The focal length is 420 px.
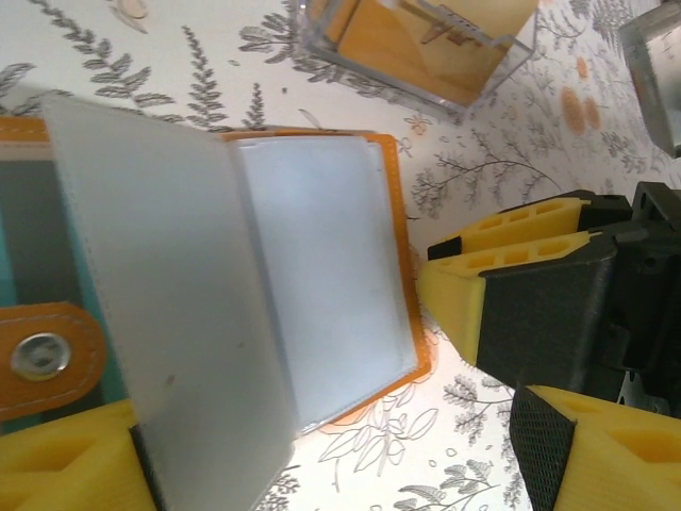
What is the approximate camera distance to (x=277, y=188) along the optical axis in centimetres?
13.5

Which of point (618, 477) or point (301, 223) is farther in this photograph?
point (301, 223)

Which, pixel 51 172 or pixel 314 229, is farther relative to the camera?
pixel 314 229

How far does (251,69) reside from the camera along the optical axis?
0.150 meters

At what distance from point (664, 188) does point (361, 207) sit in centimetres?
11.5

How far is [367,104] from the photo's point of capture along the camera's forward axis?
18.4 centimetres

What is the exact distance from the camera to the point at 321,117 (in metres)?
0.167

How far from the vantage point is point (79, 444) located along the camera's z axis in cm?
7.1

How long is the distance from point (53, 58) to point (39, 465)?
0.103m

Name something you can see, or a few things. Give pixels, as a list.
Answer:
- clear plastic tray (426, 48)

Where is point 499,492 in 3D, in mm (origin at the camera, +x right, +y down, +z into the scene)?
(78, 118, 205)

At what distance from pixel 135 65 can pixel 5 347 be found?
88mm

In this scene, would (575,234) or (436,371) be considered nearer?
(575,234)

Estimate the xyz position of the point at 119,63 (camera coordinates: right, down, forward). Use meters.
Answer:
(-0.067, -0.057, 0.122)

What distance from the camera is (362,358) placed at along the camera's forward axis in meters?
0.148

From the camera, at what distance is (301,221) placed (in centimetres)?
14.0

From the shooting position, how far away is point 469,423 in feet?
0.649

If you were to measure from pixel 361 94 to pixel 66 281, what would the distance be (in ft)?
0.444
